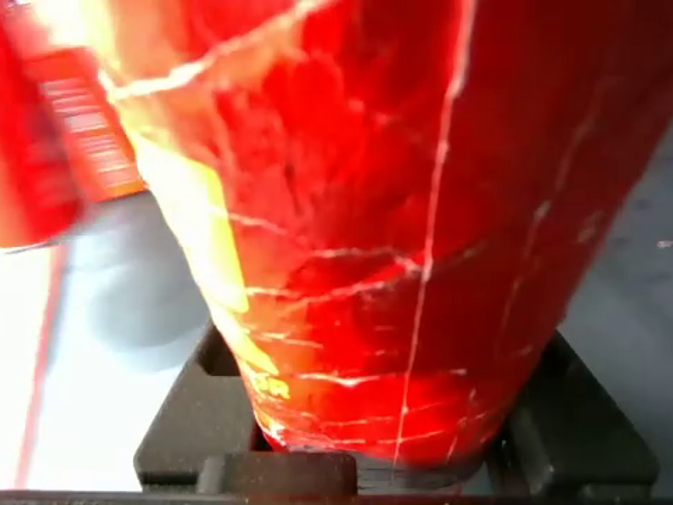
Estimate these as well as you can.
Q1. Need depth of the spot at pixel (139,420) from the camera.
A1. Approximately 21.4 centimetres.

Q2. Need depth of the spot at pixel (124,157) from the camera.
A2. Approximately 30.0 centimetres.

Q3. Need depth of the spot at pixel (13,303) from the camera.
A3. Approximately 27.3 centimetres.

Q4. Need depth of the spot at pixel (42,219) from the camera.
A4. Approximately 17.7 centimetres.

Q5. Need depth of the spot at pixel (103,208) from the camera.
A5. Approximately 32.2 centimetres.

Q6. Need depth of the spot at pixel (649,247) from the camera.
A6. Approximately 22.3 centimetres.

